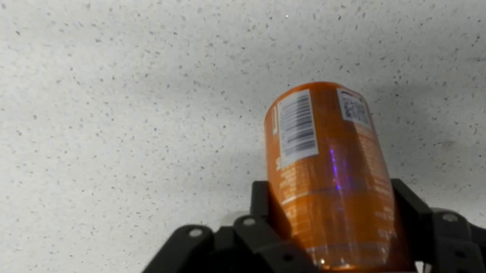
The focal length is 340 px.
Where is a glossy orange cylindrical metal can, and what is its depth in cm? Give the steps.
Pixel: (331, 175)
Edge pixels: (271, 199), (387, 169)
Size in the image = sqrt((387 - 271)^2 + (199 - 169)^2) = 120 px
True size ≈ 5.2 cm
Depth = focal length * true size / size in the image = 340 * 5.2 / 120 = 14.7 cm
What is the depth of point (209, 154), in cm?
28.3
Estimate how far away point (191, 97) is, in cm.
25.8
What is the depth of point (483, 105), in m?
0.276
